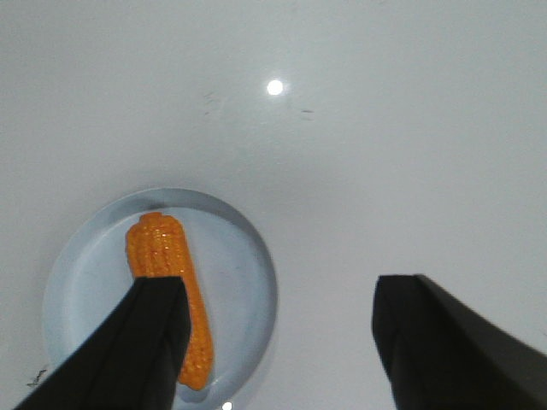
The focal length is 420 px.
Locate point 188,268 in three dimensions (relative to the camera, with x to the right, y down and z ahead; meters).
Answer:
(-0.062, 0.055, 0.317)

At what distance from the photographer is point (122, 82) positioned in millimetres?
387

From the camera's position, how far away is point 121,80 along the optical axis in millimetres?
387

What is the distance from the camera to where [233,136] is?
0.38 meters

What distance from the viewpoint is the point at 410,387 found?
0.278 feet

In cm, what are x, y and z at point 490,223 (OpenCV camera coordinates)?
(18.9, 2.4, 36.5)

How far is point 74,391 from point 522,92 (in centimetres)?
44.0

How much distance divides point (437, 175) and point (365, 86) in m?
0.10

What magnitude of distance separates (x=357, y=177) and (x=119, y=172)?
208 mm

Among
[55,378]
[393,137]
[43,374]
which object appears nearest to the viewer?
[55,378]

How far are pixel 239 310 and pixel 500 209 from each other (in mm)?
240

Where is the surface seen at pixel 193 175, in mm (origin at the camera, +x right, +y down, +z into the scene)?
(-67, -17, 367)

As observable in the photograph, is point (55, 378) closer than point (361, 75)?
Yes

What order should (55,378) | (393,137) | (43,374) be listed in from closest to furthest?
(55,378), (43,374), (393,137)

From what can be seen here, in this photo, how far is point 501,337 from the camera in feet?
0.26

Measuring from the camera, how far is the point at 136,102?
38.3 centimetres

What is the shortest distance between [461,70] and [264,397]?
1.110 ft

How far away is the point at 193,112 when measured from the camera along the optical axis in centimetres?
38.2

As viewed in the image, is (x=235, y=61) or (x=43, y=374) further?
(x=235, y=61)

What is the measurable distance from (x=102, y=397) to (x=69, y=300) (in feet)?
1.00

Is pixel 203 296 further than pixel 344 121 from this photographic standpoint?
No

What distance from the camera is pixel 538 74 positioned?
15.79 inches

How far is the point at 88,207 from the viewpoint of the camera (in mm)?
359
